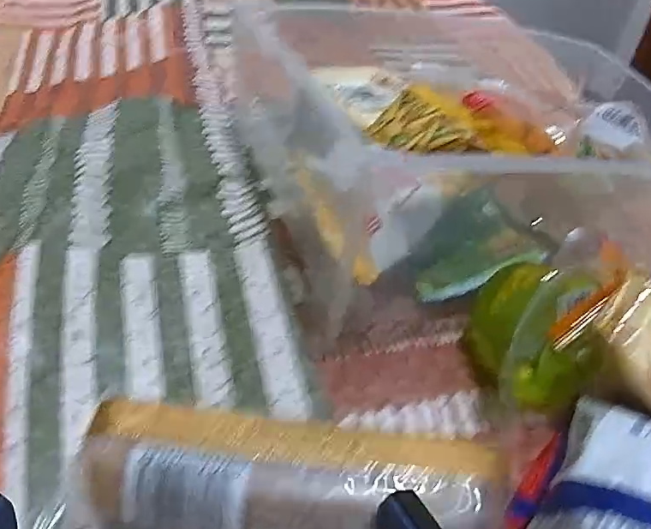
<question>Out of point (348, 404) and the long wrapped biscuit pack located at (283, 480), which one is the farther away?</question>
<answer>Point (348, 404)</answer>
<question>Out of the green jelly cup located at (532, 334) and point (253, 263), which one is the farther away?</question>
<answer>Point (253, 263)</answer>
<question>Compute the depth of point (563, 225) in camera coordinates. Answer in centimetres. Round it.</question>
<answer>18 cm</answer>
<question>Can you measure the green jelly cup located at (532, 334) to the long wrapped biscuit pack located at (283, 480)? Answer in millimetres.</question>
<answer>88 mm</answer>
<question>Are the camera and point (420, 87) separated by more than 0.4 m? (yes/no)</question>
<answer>No</answer>
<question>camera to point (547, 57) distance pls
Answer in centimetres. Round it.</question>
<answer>31 cm</answer>
